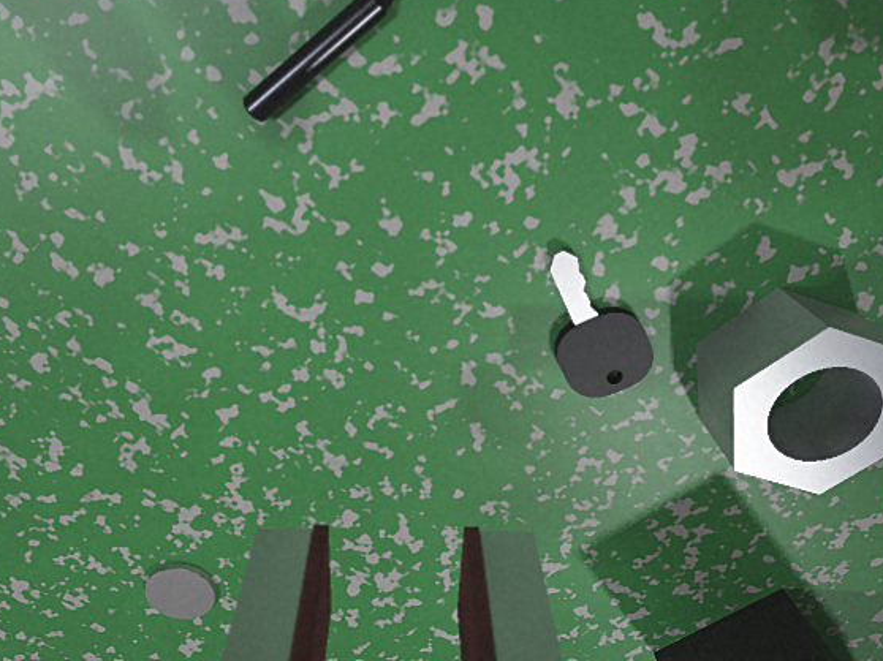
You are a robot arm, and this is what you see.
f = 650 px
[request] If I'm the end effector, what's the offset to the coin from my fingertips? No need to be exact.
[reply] I'd say 0.06 m to the left, 0.08 m down and 0.06 m forward.
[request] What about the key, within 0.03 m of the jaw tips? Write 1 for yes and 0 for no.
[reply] 0
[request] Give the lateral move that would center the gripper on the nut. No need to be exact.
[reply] From here, 0.10 m to the right.
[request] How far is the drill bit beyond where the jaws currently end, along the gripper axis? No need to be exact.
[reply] The drill bit is 0.06 m ahead.
